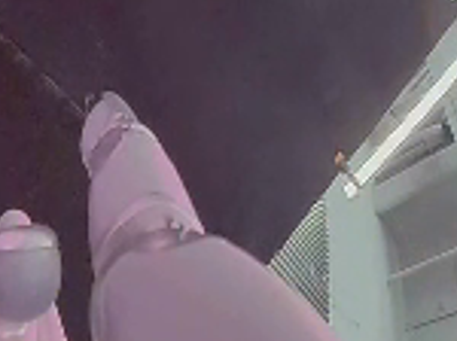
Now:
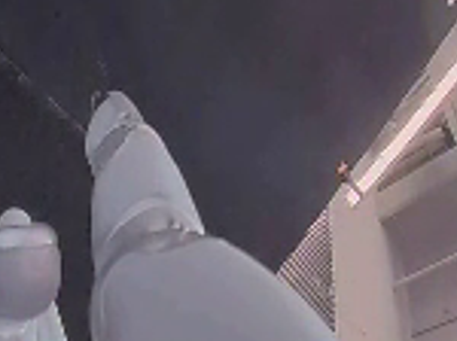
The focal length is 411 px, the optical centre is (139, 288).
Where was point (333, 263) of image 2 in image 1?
[329, 254]
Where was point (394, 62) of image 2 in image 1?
[393, 54]
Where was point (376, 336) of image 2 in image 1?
[370, 328]
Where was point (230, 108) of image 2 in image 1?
[227, 93]
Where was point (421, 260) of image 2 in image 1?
[418, 254]
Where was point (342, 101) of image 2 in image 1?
[341, 91]
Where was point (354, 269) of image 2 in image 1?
[350, 260]
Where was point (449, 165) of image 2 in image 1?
[447, 162]
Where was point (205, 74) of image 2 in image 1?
[204, 58]
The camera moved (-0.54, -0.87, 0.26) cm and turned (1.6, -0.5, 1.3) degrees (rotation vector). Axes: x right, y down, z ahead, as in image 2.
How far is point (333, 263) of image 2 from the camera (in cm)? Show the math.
Same point in image 1: (329, 254)
Lens distortion: too large to triangulate
Depth ≈ 201.6 cm
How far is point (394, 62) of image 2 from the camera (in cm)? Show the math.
Same point in image 1: (393, 54)
Lens distortion: too large to triangulate
Depth ≈ 97.0 cm
